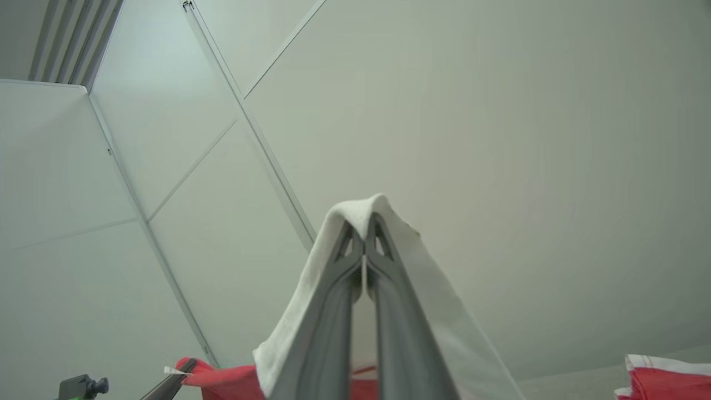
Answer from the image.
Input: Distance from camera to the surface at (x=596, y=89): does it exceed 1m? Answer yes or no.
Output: no
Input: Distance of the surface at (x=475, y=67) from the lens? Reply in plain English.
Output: It's 0.47m away.
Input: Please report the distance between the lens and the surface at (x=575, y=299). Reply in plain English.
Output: Roughly 0.47m.
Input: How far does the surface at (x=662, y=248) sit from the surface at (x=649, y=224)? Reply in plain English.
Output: That's roughly 0.04m.
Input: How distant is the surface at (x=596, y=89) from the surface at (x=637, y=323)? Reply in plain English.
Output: Straight line: 0.39m.
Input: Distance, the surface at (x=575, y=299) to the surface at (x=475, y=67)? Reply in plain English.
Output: approx 0.44m
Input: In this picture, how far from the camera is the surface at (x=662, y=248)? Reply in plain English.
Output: Close to 0.40m.
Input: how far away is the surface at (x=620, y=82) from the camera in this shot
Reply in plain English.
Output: Depth: 0.39m.
